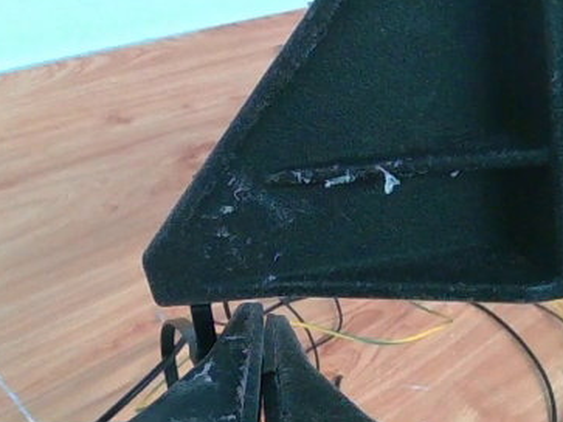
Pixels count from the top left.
Please compute the straight-line distance between the point at (318, 182) and the point at (411, 39). In cm, please.
About 2.8 centimeters.
Does the point at (64, 284) fall at a range of less than 21 centimeters from the camera? True or false?
false
Depth of the point at (562, 366) from the viewer? In cm, please.
I'd say 38.3 centimeters.
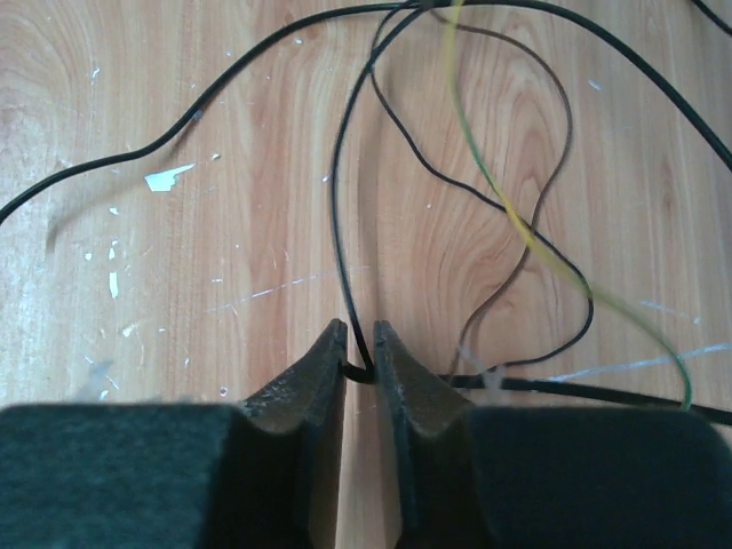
Please compute the straight-line distance between the point at (23, 216) and the point at (373, 398). In cm, please.
About 14.1 centimeters.
Does the point at (111, 97) fall at a range of less than 33 centimeters from the camera? True or false?
true
Depth of the point at (373, 398) from the viewer? In cm, please.
I'd say 16.7 centimeters.
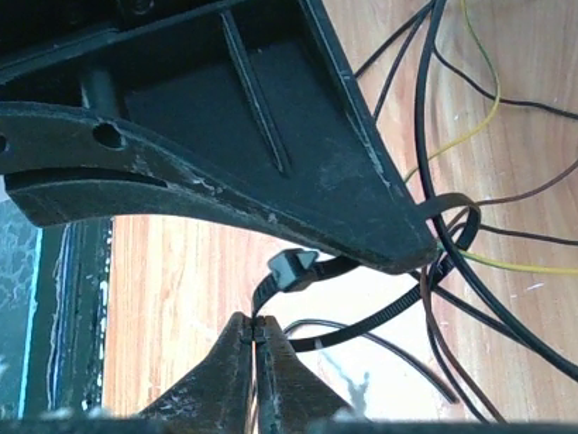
Please compute the straight-line distance between the point at (161, 159) and the point at (430, 361). In cm, please.
About 16.4 centimeters.
Does the point at (535, 155) fall at a range of less than 45 centimeters from the camera? True or false?
true
Depth of the point at (368, 10) from the viewer? In cm, please.
I'd say 32.2 centimeters.
